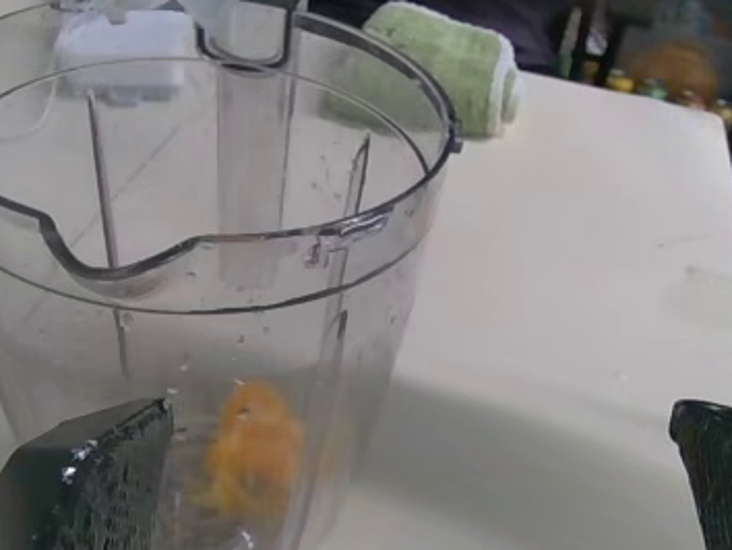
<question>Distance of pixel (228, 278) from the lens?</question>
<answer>15 cm.</answer>
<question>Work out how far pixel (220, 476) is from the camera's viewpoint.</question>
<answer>21 cm.</answer>
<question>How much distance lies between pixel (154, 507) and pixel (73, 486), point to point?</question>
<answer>3 cm.</answer>
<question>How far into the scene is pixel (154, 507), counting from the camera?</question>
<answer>9 cm.</answer>
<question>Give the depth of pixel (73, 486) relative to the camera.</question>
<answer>7 cm.</answer>
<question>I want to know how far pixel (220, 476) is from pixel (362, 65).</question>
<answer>12 cm.</answer>
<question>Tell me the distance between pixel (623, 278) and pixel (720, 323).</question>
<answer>6 cm.</answer>
